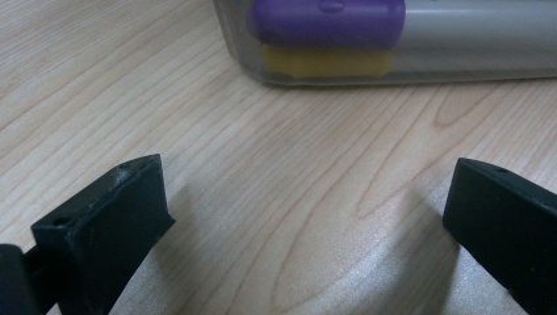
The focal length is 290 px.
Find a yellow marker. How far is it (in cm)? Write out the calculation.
Location: (302, 62)
Opposite edges: (264, 60), (392, 66)
Apparent span = √((392 - 264)² + (66 - 60)²) = 128 px
Actual span ≈ 4.9 cm
Depth = focal length · actual span / apparent span = 290 · 4.9 / 128 = 11.1 cm
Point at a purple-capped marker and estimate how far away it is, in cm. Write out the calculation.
Location: (289, 22)
Opposite edges: (247, 24), (402, 24)
Apparent span = 402 - 247 = 155 px
Actual span ≈ 4.8 cm
Depth = focal length · actual span / apparent span = 290 · 4.8 / 155 = 9.0 cm
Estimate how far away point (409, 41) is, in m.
0.10
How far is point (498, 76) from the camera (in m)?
0.12
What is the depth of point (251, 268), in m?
0.09
